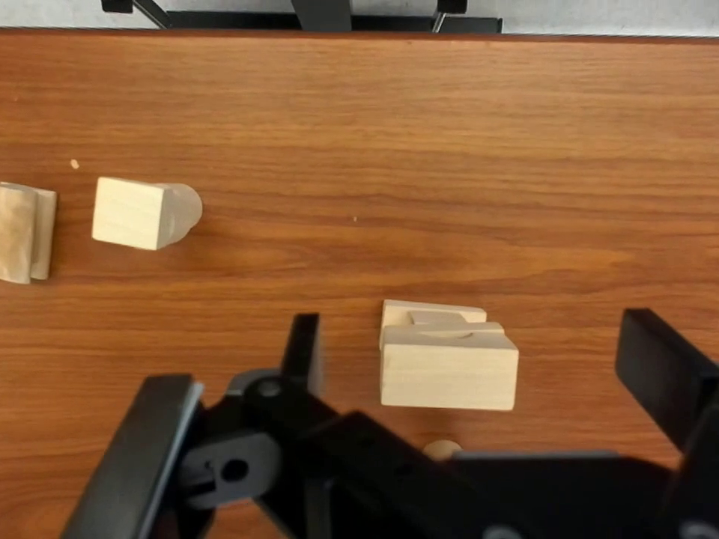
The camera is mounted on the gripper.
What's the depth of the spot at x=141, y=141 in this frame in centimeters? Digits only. 33.5
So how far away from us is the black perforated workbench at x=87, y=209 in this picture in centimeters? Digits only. black perforated workbench not visible
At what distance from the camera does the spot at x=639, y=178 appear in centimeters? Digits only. 32.9
